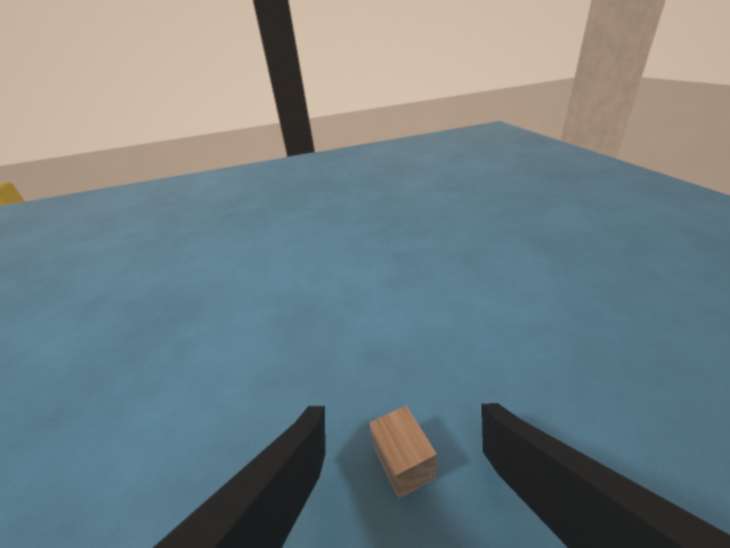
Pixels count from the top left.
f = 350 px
> Distance of the block at pixel x=403, y=451 from the lens?
0.131 metres
> How far is it from the point at x=722, y=289 over to the block at pixel x=403, y=451?
0.225 metres
> What's the distance from my viewpoint to the point at x=729, y=384?
0.161 metres
> Say how far the point at x=250, y=313 is from the point at x=521, y=497.
0.184 metres
> Which lies at a shorter distance from the camera: the point at x=374, y=258 or the point at x=250, y=313?
the point at x=250, y=313
> Please report the distance between the lens and the point at x=722, y=289.
0.211 metres
> the depth at the point at x=673, y=160?
2.083 metres
